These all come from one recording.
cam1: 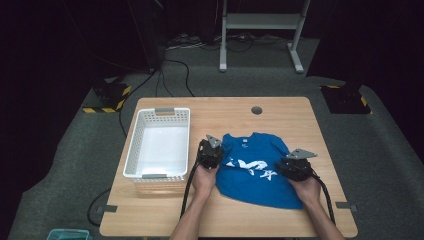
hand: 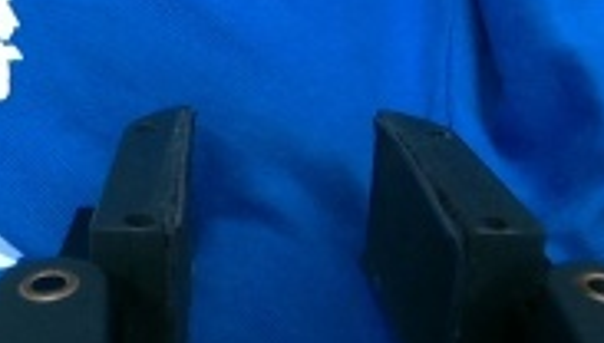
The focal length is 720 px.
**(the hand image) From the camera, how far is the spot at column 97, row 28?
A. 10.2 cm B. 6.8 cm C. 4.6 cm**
A

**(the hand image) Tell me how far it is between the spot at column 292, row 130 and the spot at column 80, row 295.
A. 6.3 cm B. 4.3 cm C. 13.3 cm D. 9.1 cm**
B

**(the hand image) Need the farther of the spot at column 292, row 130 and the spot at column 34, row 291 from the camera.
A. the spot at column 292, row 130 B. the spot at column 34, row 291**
A

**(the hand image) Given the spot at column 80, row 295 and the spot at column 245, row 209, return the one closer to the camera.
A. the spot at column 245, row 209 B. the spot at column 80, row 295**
B

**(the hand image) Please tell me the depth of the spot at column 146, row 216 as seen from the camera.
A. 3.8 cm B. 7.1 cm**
B

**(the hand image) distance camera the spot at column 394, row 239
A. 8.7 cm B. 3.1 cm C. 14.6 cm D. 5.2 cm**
A

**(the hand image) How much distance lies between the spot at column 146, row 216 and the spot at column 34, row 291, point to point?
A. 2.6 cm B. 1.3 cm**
B

